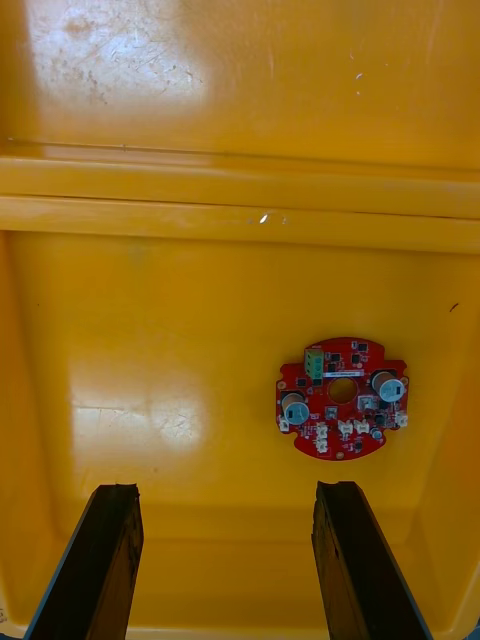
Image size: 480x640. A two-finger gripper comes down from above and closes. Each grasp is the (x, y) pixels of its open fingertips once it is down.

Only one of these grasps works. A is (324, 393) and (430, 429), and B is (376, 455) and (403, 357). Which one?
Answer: B

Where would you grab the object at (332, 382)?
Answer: [[277, 441], [325, 341]]

